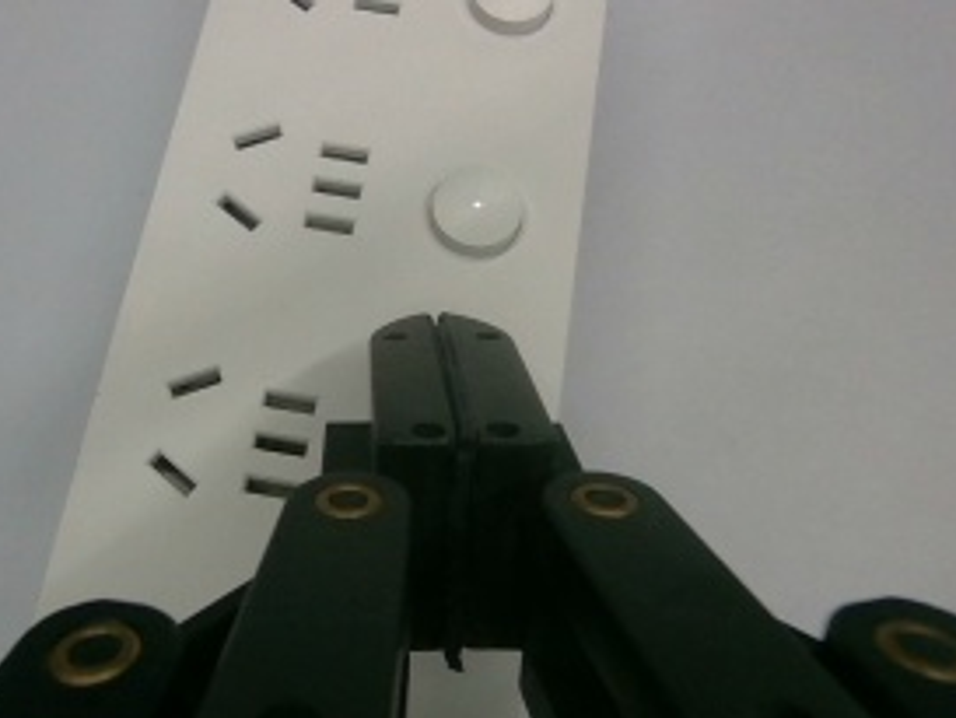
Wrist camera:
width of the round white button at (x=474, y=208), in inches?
0.6 in
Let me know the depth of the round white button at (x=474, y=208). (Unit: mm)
124 mm
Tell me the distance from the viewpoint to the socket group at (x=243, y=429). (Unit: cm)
11.5 cm
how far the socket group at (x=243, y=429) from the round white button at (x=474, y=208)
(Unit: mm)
52 mm
